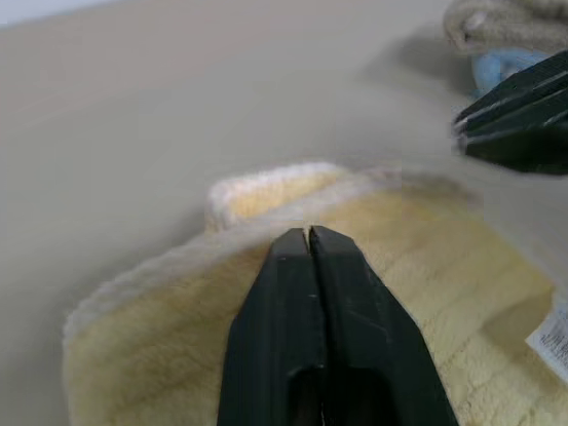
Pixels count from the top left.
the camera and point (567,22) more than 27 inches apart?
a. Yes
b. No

b. No

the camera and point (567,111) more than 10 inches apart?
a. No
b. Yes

a. No

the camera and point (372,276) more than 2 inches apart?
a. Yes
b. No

a. Yes

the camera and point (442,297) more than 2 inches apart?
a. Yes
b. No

a. Yes

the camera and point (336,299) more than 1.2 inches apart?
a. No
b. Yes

b. Yes

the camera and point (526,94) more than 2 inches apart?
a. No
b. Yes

b. Yes

